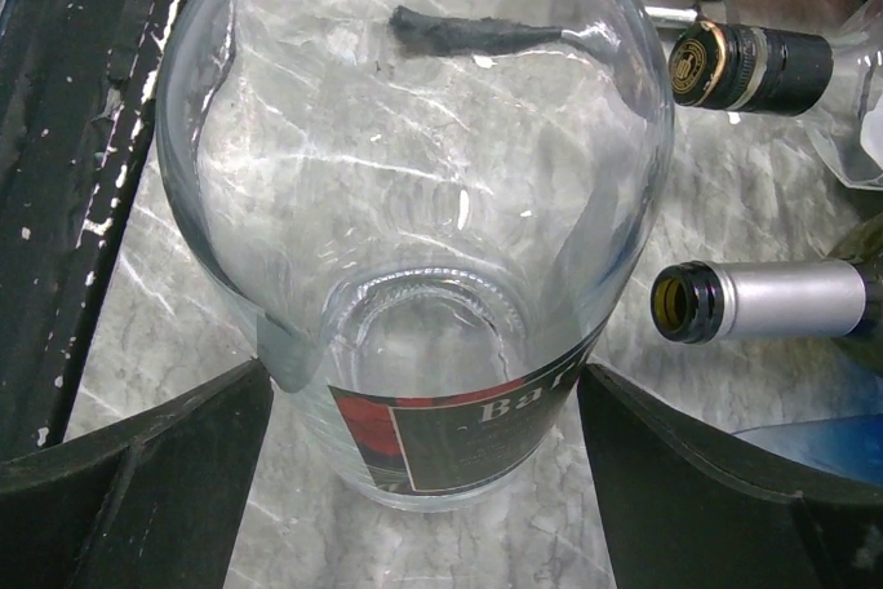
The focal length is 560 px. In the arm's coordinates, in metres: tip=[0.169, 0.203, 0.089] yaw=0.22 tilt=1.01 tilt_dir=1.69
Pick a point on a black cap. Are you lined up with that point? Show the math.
Black cap: pixel (741, 67)
Spot straight below the gripper: (398, 379)
Error right in the image ≈ 0.113 m
Error up in the image ≈ 0.107 m
Image right, in the arm's axes = (cos(yaw), sin(yaw)) = (cos(0.22), sin(0.22)) = (0.976, 0.218)
Image up, in the arm's axes = (-sin(yaw), cos(yaw)) = (-0.218, 0.976)
Move = error right × image right + error up × image up = 0.113 × (0.976, 0.218) + 0.107 × (-0.218, 0.976) = (0.087, 0.129) m
Target = tip + move = (0.169, 0.203) + (0.087, 0.129) = (0.256, 0.332) m
Length of the move = √(0.087² + 0.129²) = 0.156 m
Lined up (within 0.02 m)? 0.156 ≥ 0.02, so no
